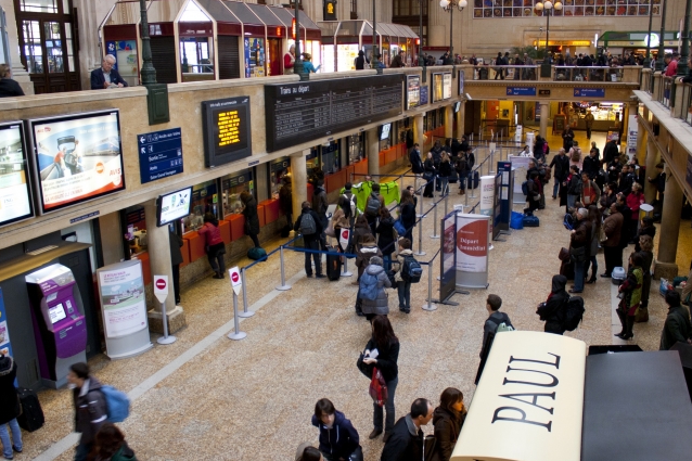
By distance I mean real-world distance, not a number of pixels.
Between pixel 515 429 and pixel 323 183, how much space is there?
52.8ft

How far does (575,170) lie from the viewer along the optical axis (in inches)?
745

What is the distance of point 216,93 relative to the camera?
13.0 m

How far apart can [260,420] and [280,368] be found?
1575mm

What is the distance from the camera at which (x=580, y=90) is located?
109ft

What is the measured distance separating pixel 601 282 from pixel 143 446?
10215 millimetres

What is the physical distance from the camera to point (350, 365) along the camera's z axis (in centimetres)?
1046

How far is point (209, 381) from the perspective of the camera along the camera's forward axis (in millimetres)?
10091

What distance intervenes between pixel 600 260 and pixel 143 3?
458 inches

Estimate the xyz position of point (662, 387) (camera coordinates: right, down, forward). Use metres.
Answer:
(2.78, 1.38, 5.92)

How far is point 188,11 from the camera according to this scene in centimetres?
1931

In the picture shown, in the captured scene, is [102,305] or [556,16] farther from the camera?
[556,16]

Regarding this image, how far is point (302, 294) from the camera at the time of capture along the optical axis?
45.6 feet

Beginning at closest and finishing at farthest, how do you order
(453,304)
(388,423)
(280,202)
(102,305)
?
(388,423)
(102,305)
(453,304)
(280,202)

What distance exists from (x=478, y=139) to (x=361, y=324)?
28.4 meters

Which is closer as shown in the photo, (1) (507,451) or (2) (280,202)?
(1) (507,451)

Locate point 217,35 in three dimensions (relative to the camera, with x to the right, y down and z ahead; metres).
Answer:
(-3.80, -5.78, 20.13)

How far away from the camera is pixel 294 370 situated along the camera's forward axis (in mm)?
10324

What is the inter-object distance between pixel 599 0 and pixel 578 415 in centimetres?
4813

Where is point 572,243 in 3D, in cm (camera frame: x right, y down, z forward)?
(465, 27, 1388)

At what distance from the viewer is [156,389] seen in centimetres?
985

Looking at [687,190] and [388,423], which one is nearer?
[388,423]

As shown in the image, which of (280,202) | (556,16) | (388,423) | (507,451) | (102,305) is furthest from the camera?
(556,16)
